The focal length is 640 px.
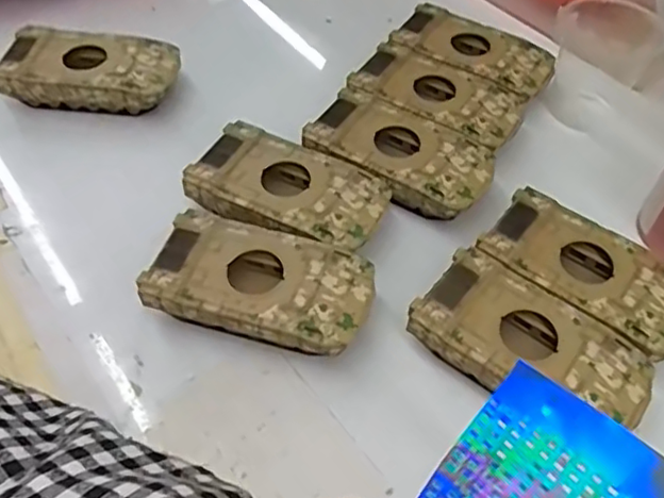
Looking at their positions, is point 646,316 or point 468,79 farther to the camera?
point 468,79

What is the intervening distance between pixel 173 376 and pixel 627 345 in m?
0.194

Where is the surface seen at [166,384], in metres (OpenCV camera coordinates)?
(-0.071, 0.058, 0.279)

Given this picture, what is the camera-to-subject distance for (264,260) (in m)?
0.296

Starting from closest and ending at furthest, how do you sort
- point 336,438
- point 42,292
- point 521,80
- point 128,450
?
point 128,450
point 336,438
point 42,292
point 521,80

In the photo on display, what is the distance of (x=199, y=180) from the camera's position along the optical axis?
317mm

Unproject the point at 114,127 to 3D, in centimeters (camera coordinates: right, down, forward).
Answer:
(-12.6, -7.1, 37.8)

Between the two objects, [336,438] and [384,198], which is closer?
[336,438]

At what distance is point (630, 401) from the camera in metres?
0.252

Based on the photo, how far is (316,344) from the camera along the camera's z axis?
268 millimetres

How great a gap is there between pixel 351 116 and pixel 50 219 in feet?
0.542

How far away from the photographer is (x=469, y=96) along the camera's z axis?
14.22 inches

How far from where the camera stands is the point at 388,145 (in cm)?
35.6

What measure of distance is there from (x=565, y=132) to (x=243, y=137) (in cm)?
19.0

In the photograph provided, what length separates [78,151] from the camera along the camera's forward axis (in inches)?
14.50

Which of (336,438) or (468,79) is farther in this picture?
(468,79)

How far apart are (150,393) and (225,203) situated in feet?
0.314

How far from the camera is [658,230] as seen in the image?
1.041 feet

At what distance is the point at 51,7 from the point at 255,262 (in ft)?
0.936

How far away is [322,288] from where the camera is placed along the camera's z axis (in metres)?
0.280

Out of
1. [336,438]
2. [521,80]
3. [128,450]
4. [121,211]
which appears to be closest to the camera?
[128,450]

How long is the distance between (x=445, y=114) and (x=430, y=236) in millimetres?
72

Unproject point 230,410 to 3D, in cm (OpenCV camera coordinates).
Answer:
(-4.2, 6.7, 27.0)
